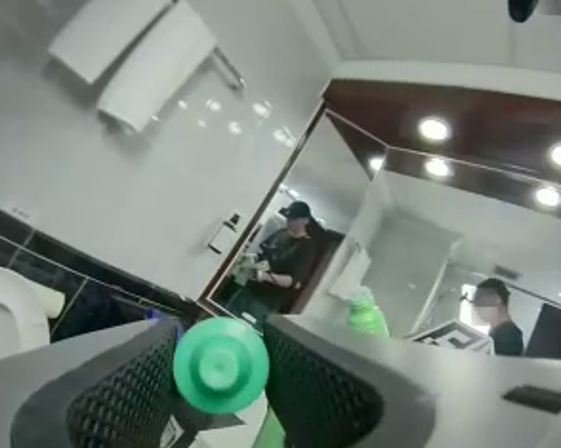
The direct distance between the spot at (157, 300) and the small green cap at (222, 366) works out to 104.3 cm.
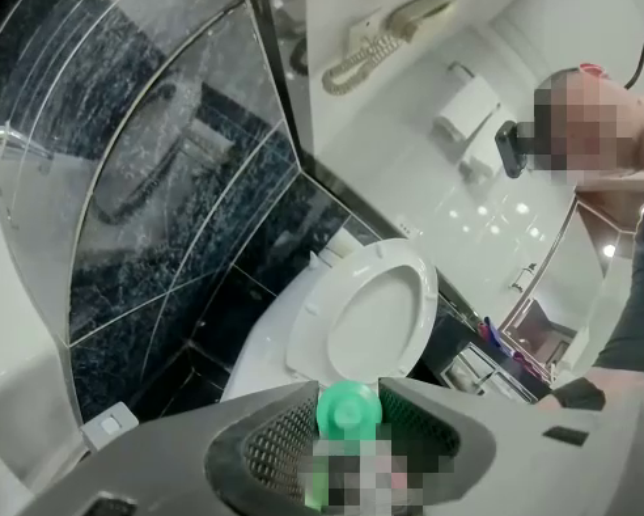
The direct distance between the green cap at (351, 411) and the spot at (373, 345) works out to 44.1 cm.
